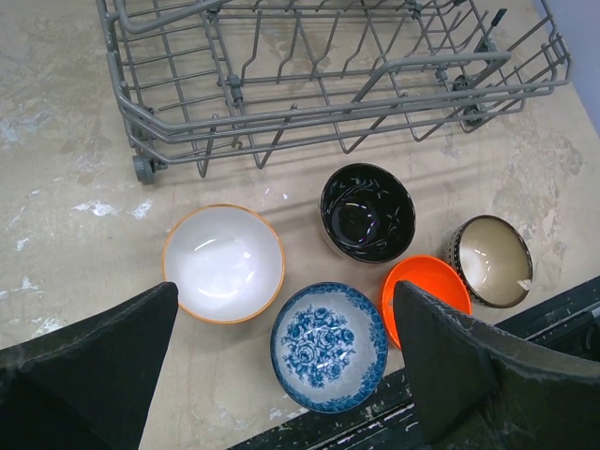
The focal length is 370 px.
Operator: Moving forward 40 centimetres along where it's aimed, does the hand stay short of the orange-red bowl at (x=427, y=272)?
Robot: no
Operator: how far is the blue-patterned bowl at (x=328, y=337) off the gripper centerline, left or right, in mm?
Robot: 35 right
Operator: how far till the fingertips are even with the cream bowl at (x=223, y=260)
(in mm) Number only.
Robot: 146
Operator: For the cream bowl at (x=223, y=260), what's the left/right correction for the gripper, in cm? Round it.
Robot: 7 left
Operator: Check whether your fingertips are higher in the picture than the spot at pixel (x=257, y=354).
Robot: yes
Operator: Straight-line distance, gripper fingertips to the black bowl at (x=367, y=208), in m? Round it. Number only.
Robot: 0.31
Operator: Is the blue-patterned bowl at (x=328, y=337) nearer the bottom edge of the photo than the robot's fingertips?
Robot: yes
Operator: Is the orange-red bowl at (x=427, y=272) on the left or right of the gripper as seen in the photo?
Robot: right
